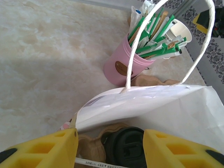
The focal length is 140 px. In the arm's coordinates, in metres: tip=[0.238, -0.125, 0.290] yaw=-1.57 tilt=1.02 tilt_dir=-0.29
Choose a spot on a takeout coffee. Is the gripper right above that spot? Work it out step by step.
Takeout coffee: pixel (126, 149)
Spot straight below the gripper: (59, 151)
Error right in the picture ~ 0.101 m
Error up in the picture ~ 0.004 m
Picture right, in the arm's axes = (cos(yaw), sin(yaw)) = (cos(-1.57), sin(-1.57)) = (0.001, -1.000)
Picture up, in the arm's axes = (-sin(yaw), cos(yaw)) = (1.000, 0.001)
Move = error right * picture right + error up * picture up = 0.101 * (0.001, -1.000) + 0.004 * (1.000, 0.001) = (0.004, -0.101) m
New position = tip + move = (0.238, -0.125) + (0.004, -0.101) = (0.242, -0.226) m
Distance to move = sqrt(0.004**2 + (-0.101)**2) = 0.101 m
Lined up (within 0.02 m)? 0.101 >= 0.02, so no
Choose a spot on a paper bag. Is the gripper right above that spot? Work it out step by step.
Paper bag: pixel (157, 105)
Spot straight below the gripper: (59, 151)
Error right in the picture ~ 0.144 m
Error up in the picture ~ 0.078 m
Picture right, in the arm's axes = (cos(yaw), sin(yaw)) = (cos(-1.57), sin(-1.57)) = (0.001, -1.000)
Picture up, in the arm's axes = (-sin(yaw), cos(yaw)) = (1.000, 0.001)
Move = error right * picture right + error up * picture up = 0.144 * (0.001, -1.000) + 0.078 * (1.000, 0.001) = (0.078, -0.144) m
New position = tip + move = (0.238, -0.125) + (0.078, -0.144) = (0.316, -0.269) m
Distance to move = sqrt(0.078**2 + (-0.144)**2) = 0.164 m
Lined up (within 0.02 m)? 0.164 >= 0.02, so no
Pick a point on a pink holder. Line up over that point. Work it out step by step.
Pink holder: pixel (120, 63)
Spot straight below the gripper: (59, 151)
Error right in the picture ~ 0.109 m
Error up in the picture ~ 0.218 m
Picture right, in the arm's axes = (cos(yaw), sin(yaw)) = (cos(-1.57), sin(-1.57)) = (0.001, -1.000)
Picture up, in the arm's axes = (-sin(yaw), cos(yaw)) = (1.000, 0.001)
Move = error right * picture right + error up * picture up = 0.109 * (0.001, -1.000) + 0.218 * (1.000, 0.001) = (0.218, -0.109) m
New position = tip + move = (0.238, -0.125) + (0.218, -0.109) = (0.456, -0.234) m
Distance to move = sqrt(0.218**2 + (-0.109)**2) = 0.244 m
Lined up already (within 0.02 m)? 0.244 >= 0.02, so no
